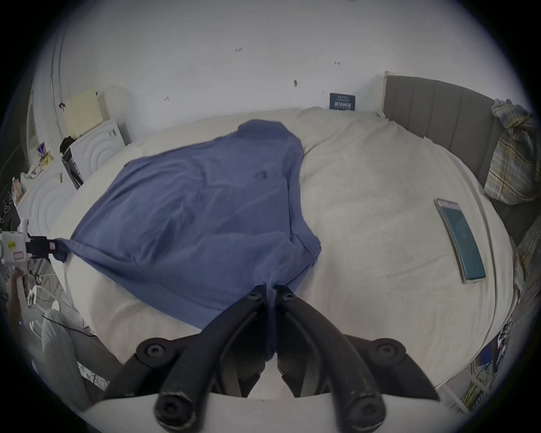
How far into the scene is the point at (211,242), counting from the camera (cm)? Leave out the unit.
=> 18.2
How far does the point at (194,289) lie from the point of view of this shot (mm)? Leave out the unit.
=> 148
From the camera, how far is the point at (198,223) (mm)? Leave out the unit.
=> 203
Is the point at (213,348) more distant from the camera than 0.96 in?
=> yes
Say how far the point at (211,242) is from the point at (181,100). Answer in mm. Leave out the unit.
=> 1304
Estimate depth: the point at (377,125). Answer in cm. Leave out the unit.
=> 47.6
